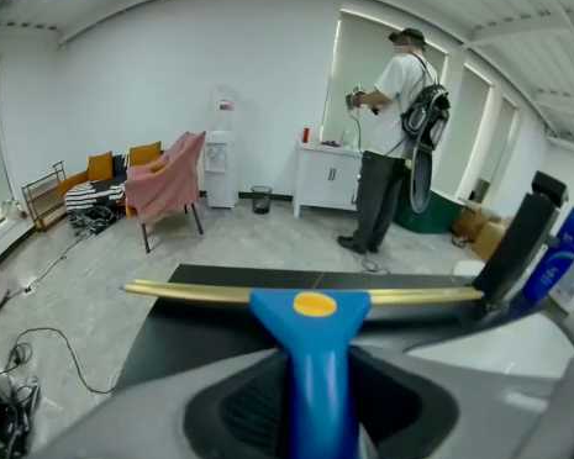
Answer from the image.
What's the camera's distance to pixel (348, 195), in centimetres?
195 cm

Depth estimate for pixel (261, 159), please. In centimetres, please.
224 cm

Let me check the distance from pixel (449, 165) to pixel (243, 190). In centimetres, please.
307 cm

Which one is more distant from the lens: pixel (343, 258) or pixel (243, 190)?
Pixel (243, 190)

Pixel (378, 131) and pixel (449, 165): which of them is farther from the lens?
Pixel (449, 165)

Quick one: depth of pixel (296, 225), in centimetres?
192 cm

